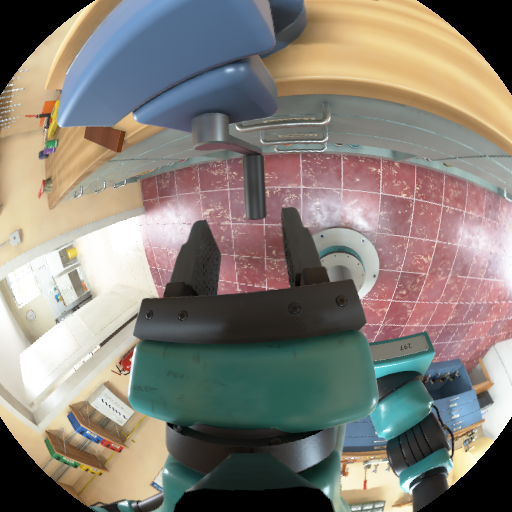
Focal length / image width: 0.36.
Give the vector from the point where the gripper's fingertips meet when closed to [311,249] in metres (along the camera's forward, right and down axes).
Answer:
(-0.044, 0.033, 0.013)

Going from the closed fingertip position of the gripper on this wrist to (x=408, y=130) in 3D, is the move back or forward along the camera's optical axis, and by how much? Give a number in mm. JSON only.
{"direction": "forward", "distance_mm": 70}

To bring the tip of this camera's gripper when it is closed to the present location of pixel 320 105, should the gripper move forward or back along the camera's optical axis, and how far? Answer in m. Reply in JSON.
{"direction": "forward", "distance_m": 0.068}

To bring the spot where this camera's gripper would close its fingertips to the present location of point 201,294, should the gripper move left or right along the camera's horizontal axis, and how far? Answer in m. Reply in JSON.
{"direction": "left", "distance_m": 0.024}

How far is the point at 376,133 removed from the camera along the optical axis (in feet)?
0.904

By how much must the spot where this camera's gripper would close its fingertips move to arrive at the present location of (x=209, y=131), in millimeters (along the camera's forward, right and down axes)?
(-45, -21, -56)

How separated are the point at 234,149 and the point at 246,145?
0.034 feet

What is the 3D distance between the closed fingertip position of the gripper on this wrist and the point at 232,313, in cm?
7.6

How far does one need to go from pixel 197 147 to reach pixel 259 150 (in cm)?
8.1

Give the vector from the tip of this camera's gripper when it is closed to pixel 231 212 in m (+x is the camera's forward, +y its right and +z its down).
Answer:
(1.042, -0.156, -0.271)

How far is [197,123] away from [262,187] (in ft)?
0.311

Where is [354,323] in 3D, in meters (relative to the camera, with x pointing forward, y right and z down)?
(0.054, 0.034, 0.023)

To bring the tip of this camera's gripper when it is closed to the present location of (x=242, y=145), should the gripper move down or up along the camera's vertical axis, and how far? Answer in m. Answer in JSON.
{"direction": "up", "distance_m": 0.069}

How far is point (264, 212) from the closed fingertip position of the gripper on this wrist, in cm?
5.8

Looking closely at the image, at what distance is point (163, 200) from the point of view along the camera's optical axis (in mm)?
1335

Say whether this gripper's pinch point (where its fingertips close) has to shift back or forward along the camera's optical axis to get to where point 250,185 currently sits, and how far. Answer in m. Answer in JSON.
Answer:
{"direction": "forward", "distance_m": 0.035}

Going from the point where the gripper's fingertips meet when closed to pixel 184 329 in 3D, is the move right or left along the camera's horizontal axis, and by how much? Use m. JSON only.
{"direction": "left", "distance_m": 0.021}

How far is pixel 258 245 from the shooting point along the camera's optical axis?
3.935 feet

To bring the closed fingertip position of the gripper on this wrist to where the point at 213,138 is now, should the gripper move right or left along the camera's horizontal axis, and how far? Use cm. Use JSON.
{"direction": "left", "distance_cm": 1.9}

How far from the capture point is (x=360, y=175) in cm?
81.6
